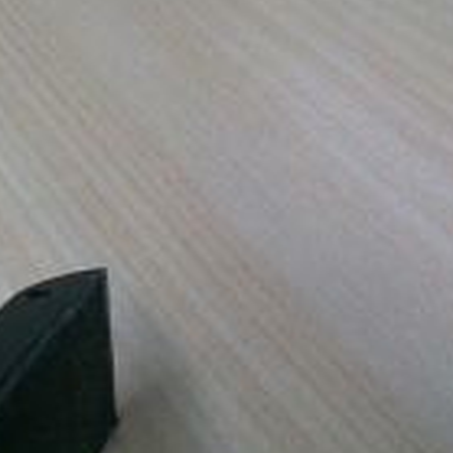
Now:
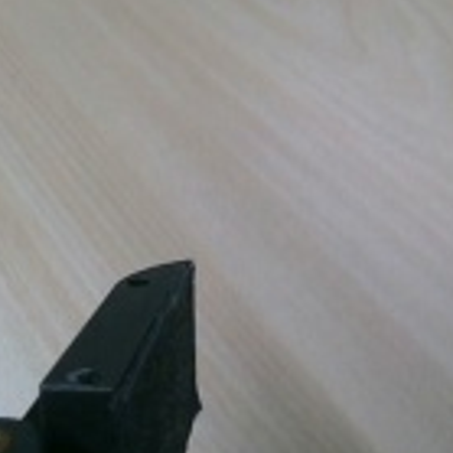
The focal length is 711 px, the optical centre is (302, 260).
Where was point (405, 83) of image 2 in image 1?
out of view
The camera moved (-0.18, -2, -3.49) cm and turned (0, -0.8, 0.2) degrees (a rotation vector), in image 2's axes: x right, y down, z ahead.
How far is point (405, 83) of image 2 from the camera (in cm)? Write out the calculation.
In image 1: out of view, so can't triangulate
Depth by eye ≈ 18.7 cm
